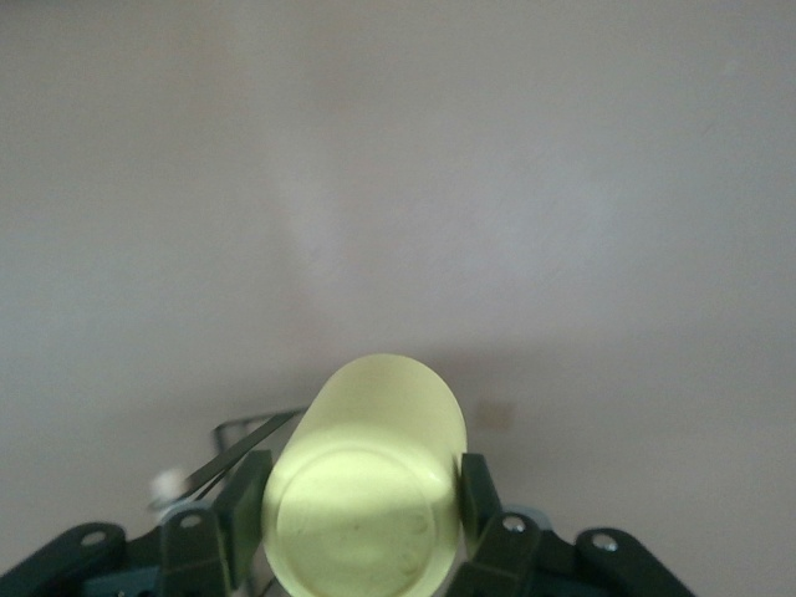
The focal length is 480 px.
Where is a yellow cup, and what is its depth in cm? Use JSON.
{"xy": [361, 510], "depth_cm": 12.9}
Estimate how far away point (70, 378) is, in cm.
44.3
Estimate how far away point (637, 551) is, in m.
0.10
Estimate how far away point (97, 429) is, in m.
0.44
